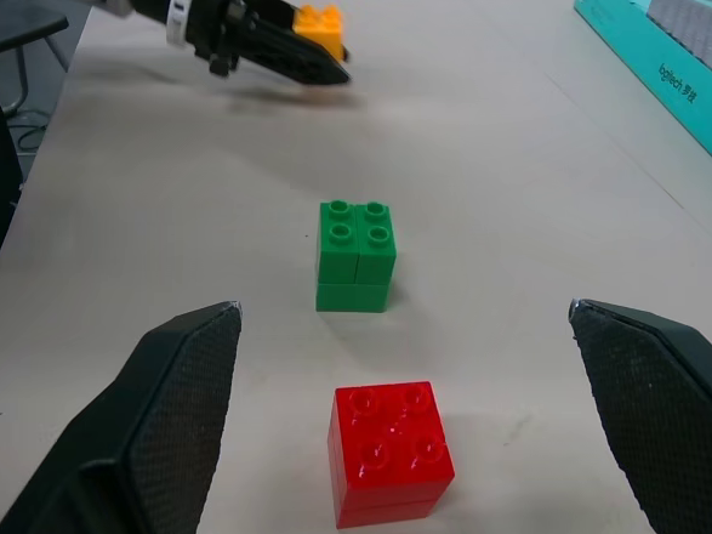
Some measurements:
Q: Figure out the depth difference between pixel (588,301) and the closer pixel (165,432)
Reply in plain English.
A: by 1.3 inches
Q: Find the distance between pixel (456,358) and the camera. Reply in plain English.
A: It's roughly 7.8 inches from the lens.
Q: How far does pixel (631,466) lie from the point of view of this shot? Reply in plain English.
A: Pixel (631,466) sits about 3.2 inches away.
